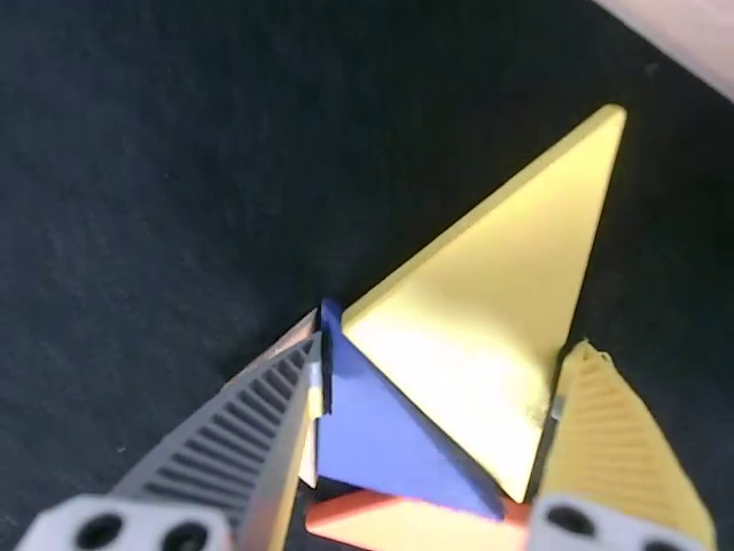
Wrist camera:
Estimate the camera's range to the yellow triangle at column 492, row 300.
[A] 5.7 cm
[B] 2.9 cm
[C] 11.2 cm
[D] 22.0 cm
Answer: C
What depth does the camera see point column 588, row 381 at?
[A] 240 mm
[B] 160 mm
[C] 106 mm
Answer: C
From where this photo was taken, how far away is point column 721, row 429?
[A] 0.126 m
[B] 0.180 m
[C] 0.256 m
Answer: A
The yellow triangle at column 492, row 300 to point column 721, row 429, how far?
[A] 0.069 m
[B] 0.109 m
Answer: A
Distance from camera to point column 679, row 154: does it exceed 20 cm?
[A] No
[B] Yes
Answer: A
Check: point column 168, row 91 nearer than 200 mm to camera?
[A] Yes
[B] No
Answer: A
